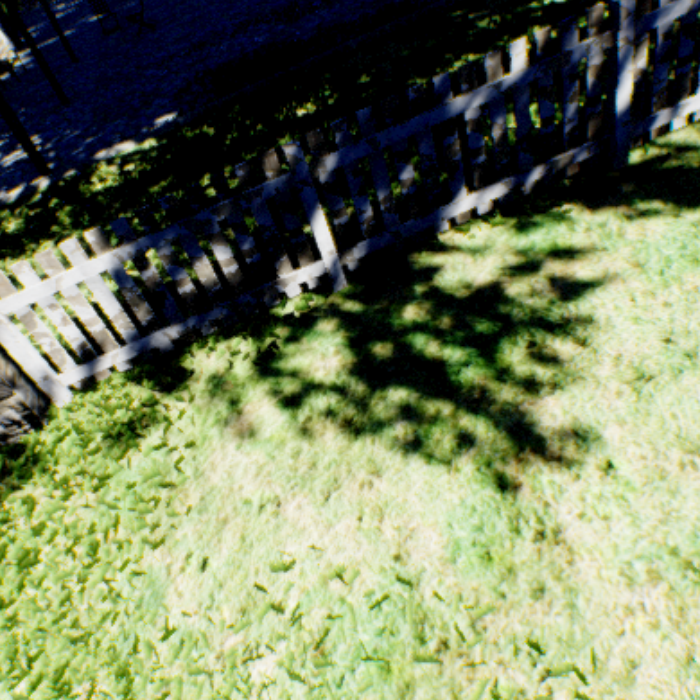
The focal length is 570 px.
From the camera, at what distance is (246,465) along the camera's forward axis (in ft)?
12.2

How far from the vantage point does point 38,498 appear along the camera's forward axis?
3.96 metres

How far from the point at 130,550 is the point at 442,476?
1948 millimetres

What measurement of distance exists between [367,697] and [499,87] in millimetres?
3924

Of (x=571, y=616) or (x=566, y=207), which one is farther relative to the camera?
(x=566, y=207)

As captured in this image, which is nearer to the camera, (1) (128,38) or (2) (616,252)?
(2) (616,252)

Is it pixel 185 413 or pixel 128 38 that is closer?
pixel 185 413

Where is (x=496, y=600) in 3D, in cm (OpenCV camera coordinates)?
(66, 116, 283)

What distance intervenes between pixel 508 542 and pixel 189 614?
1712 mm

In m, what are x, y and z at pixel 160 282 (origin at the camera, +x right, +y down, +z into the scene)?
(-1.48, -0.53, 4.29)

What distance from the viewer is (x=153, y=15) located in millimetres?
17963

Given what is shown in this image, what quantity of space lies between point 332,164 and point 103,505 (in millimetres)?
2895

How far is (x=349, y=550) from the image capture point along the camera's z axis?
3.16m

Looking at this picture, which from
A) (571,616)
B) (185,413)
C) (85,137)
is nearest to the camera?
(571,616)

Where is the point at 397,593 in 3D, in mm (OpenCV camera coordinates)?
(214, 1198, 2945)

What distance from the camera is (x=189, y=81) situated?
10503mm

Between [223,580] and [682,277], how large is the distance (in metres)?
3.42

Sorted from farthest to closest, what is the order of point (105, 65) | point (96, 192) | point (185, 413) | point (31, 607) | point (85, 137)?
point (105, 65)
point (85, 137)
point (96, 192)
point (185, 413)
point (31, 607)

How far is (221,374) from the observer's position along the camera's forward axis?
4.42m

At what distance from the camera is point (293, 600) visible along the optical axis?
119 inches

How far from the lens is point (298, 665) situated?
280cm

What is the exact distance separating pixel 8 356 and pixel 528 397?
151 inches

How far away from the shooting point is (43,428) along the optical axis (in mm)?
4457
